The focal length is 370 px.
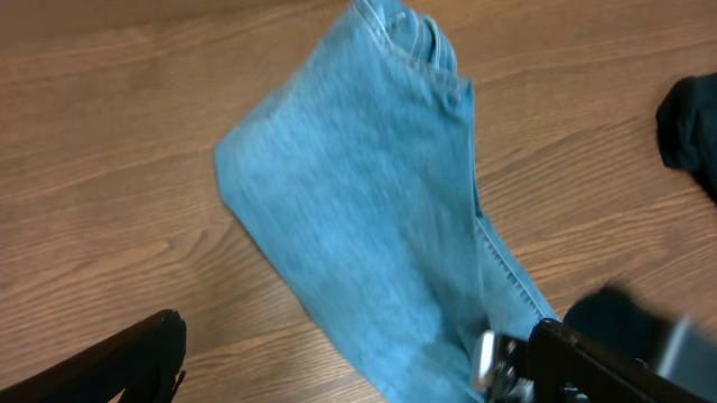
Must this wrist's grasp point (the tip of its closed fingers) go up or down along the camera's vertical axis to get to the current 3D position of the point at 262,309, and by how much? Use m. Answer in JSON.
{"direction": "down", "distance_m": 0.082}

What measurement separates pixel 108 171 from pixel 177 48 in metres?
0.163

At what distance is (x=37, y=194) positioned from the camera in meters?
0.374

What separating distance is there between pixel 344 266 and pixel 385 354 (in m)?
0.106

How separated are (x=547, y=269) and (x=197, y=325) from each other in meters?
0.412

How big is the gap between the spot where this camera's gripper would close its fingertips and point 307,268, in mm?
311

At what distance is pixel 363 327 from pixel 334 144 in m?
0.204

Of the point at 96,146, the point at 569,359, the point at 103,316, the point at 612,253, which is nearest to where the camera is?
the point at 569,359

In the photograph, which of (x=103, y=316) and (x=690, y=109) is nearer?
(x=103, y=316)

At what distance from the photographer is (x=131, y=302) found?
0.370 meters

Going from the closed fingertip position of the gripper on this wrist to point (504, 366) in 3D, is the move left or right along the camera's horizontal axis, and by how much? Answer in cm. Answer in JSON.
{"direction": "right", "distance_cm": 11.2}

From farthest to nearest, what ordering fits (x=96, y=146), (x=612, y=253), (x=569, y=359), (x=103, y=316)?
(x=612, y=253)
(x=96, y=146)
(x=103, y=316)
(x=569, y=359)

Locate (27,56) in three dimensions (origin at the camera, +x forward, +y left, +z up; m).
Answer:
(0.396, 0.365, 0.160)

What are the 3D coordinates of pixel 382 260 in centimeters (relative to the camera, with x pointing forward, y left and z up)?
(40.6, -2.5, -6.5)

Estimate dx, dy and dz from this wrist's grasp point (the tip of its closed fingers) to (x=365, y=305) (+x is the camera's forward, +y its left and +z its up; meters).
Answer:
(0.305, -0.007, -0.079)

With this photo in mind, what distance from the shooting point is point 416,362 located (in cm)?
39.9

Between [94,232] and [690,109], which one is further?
[690,109]

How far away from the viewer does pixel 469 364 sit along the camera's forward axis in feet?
1.319

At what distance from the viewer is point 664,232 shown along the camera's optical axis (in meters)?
0.488

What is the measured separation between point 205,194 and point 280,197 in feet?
0.278

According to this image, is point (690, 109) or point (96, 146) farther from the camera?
point (690, 109)

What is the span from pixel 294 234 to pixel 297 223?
13 millimetres

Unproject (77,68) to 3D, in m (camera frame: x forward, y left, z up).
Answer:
(0.403, 0.316, 0.150)

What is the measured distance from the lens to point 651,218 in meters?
0.489

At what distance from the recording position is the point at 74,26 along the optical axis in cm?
40.6

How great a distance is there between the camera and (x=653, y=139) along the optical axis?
20.18 inches

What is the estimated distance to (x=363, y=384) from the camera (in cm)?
39.3
